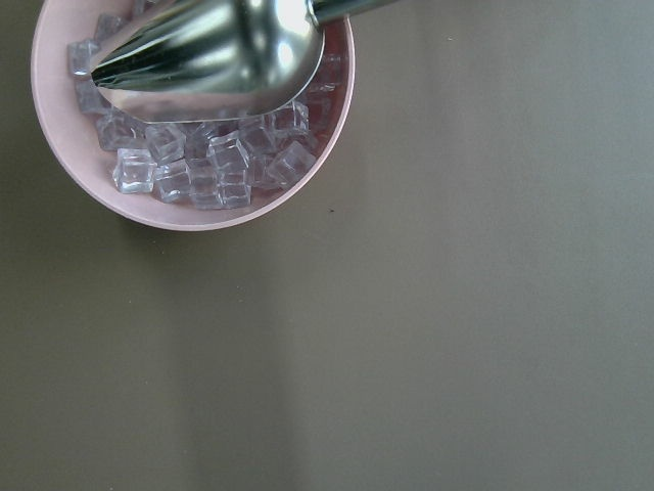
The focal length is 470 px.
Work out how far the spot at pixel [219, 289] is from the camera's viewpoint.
roughly 38.7 cm
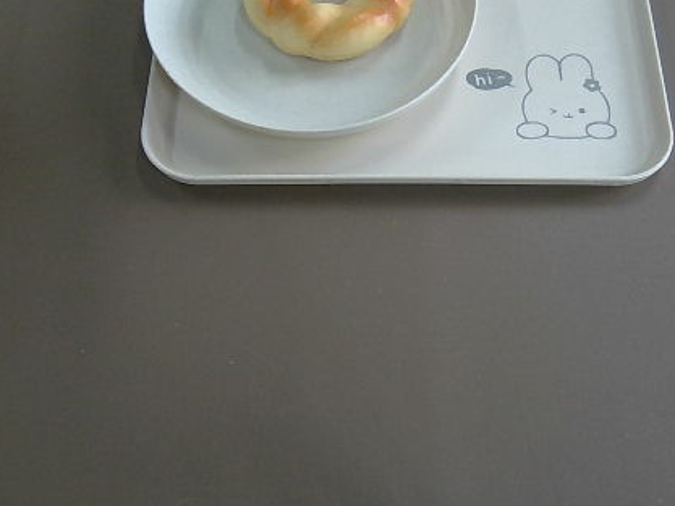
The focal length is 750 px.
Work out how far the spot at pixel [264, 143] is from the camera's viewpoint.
roughly 44.7 cm
